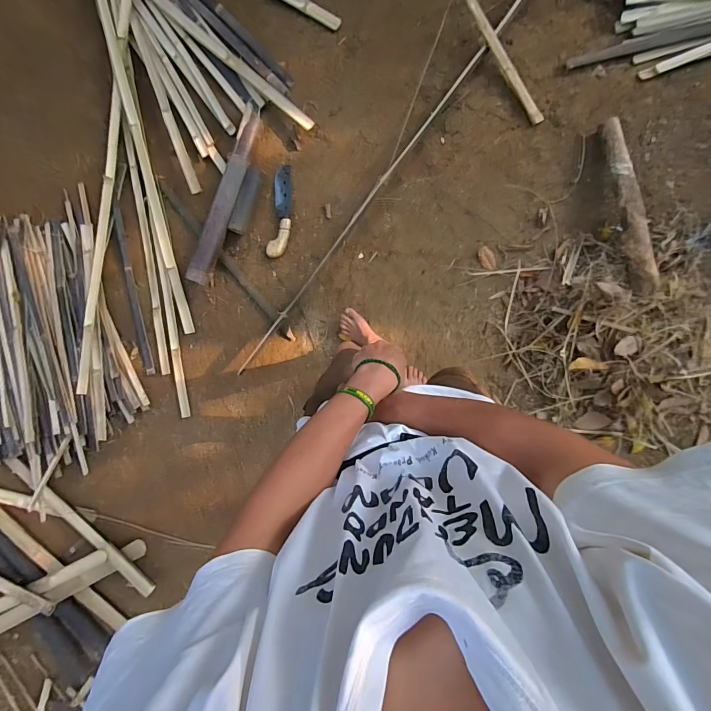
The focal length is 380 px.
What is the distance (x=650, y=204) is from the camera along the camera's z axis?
1.325 m

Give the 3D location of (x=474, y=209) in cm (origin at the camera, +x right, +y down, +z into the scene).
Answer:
(44.7, -55.0, 140.4)

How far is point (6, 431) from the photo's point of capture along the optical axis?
1.621 m

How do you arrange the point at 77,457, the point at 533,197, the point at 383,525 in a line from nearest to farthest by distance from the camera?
the point at 383,525 → the point at 533,197 → the point at 77,457

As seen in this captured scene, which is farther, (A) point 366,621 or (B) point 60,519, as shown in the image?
(B) point 60,519

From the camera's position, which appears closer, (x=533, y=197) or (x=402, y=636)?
(x=402, y=636)

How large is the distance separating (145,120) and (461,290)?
4.919ft

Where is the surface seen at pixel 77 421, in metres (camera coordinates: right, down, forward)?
(-1.149, 0.269, 1.548)

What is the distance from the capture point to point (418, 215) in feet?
4.729

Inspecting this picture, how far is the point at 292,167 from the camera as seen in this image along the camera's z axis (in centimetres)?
152.6

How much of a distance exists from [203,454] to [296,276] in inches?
33.68

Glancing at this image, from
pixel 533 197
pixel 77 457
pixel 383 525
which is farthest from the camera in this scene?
pixel 77 457

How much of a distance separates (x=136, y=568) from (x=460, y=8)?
8.548ft

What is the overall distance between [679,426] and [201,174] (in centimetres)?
205.4

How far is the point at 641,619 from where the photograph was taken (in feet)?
0.525

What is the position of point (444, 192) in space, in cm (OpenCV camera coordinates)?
(34.0, -62.3, 142.6)

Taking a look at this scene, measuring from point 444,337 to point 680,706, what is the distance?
1318 millimetres

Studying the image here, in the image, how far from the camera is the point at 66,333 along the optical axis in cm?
157.7

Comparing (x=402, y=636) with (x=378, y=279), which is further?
(x=378, y=279)

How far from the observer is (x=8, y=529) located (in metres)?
1.670

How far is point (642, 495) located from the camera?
259 mm

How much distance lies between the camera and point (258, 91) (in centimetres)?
152.2

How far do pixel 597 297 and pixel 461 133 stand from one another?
780 millimetres
